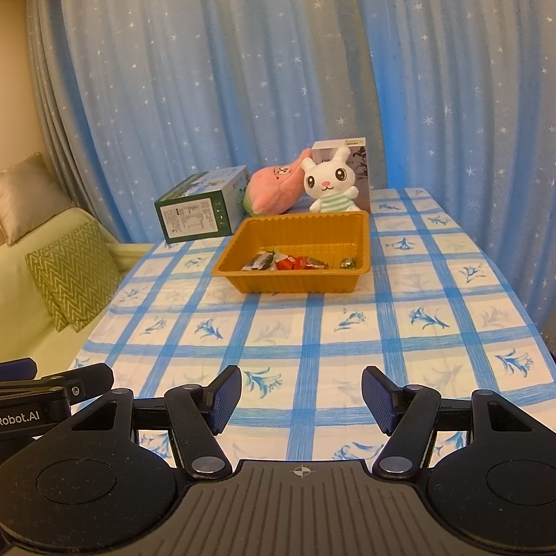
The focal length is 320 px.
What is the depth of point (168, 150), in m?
1.142
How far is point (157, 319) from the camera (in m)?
0.581
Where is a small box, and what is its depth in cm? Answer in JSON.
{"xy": [206, 205], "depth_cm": 78.0}
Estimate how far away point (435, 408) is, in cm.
7.8
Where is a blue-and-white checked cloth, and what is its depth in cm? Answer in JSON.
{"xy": [434, 315], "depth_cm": 48.1}
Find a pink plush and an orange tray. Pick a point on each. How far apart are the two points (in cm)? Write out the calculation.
Pink plush: pixel (275, 188), depth ≈ 81.1 cm
Orange tray: pixel (329, 238), depth ≈ 68.7 cm
Gap in the image plane ≈ 20.6 cm
Depth gap = 81.1 - 68.7 = 12.4 cm
Distance = √(gap in the image plane² + depth gap²) = √(20.6² + 12.4²) = 24.0 cm
